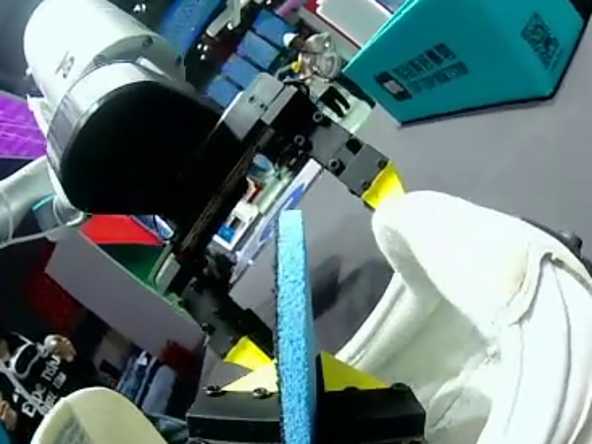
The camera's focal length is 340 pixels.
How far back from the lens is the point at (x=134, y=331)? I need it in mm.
Roughly 4470 mm.
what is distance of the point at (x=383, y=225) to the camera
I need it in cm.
I'd say 10.0 cm.
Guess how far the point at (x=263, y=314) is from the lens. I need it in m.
It's roughly 0.554 m from the lens.
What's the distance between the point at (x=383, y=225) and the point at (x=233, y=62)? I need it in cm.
Roughly 804.5 cm in a straight line.
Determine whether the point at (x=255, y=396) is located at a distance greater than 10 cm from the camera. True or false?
False.
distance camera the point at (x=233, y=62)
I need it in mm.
I'd say 7123 mm.
